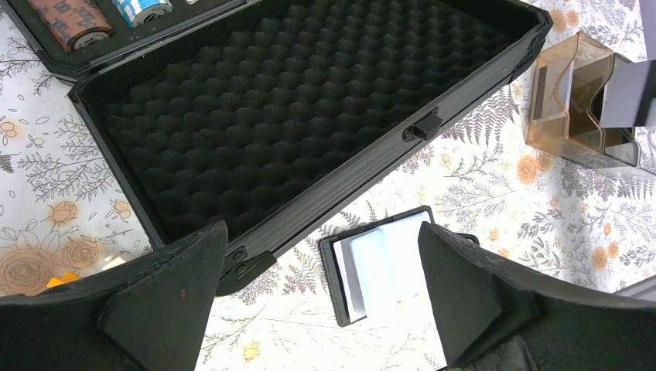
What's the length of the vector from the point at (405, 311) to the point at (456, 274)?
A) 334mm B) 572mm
A
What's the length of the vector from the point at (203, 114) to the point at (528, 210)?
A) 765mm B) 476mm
B
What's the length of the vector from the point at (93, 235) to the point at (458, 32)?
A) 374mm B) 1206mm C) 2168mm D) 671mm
A
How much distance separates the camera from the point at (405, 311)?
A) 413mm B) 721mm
A
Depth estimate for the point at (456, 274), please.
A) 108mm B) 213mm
A
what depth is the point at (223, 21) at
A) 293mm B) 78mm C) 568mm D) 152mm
A
